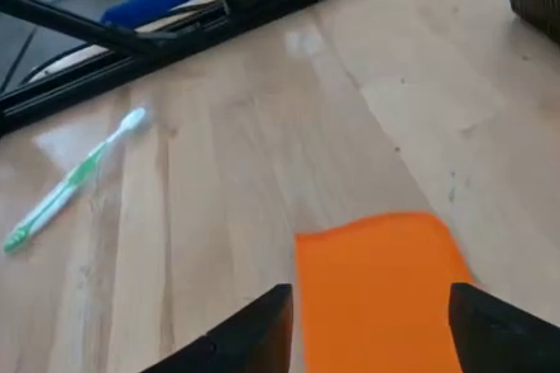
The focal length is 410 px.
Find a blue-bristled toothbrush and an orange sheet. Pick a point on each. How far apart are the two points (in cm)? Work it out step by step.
Blue-bristled toothbrush: pixel (41, 215), depth ≈ 37.1 cm
Orange sheet: pixel (381, 266), depth ≈ 24.8 cm
Offset in the image plane ≈ 29.8 cm
Depth offset = 37.1 - 24.8 = 12.3 cm
Straight-line distance = √(offset in the image plane² + depth offset²) = √(29.8² + 12.3²) = 32.2 cm
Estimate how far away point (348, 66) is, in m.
0.40
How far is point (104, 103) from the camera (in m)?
0.49
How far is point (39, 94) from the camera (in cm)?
53.6
